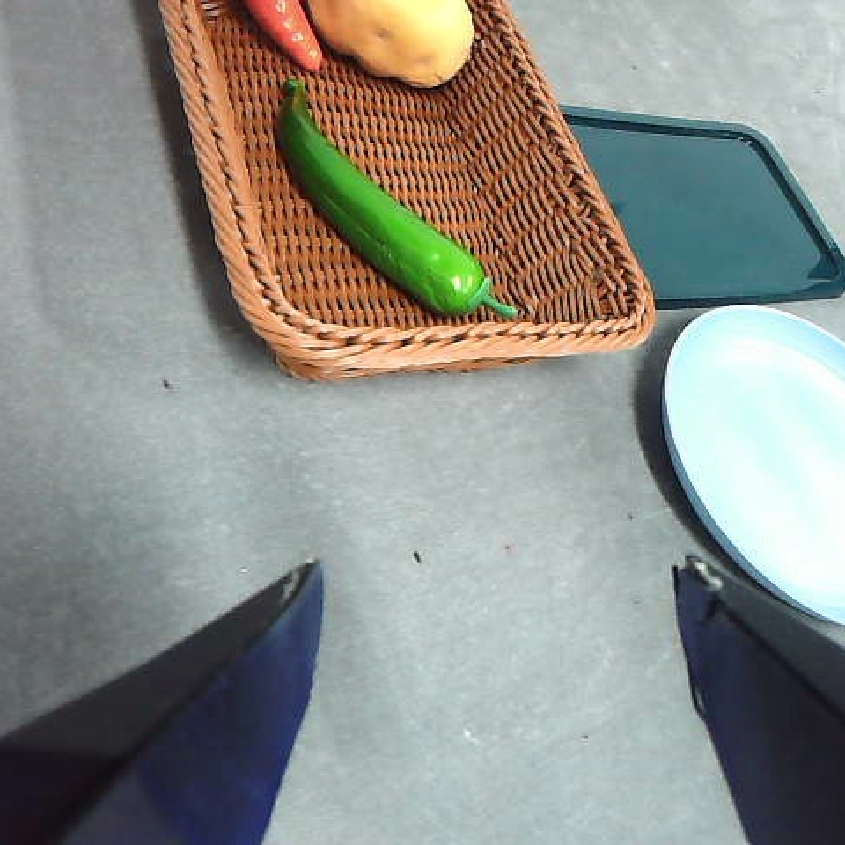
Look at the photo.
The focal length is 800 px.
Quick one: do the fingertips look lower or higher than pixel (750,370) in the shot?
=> In the shot, the fingertips appear lower than pixel (750,370).
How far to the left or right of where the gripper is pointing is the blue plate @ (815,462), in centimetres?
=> For the blue plate @ (815,462): 18.5 centimetres to the right.
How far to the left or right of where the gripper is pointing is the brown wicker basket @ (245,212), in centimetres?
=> For the brown wicker basket @ (245,212): 9.8 centimetres to the left.
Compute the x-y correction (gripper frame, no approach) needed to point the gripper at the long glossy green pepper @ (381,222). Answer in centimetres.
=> The sideways and vertical offset from the gripper's axis to the long glossy green pepper @ (381,222) is 5.6 centimetres to the left and 3.0 centimetres up.
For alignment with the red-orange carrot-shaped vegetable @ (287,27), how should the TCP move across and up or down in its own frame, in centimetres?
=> To center the red-orange carrot-shaped vegetable @ (287,27) on the tool axis, the gripper moves 11.2 centimetres to the left and 11.9 centimetres up.
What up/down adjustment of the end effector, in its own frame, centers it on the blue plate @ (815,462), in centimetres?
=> The up/down offset of the blue plate @ (815,462) from the tool axis, in the gripper's own frame, is 11.5 centimetres down.
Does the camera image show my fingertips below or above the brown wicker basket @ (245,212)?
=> In the camera image, the fingertips are below the brown wicker basket @ (245,212).
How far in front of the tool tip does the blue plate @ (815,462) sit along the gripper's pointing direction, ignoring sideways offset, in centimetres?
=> 32.0 centimetres forward.
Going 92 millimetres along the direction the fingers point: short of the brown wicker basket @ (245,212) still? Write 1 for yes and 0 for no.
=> 1
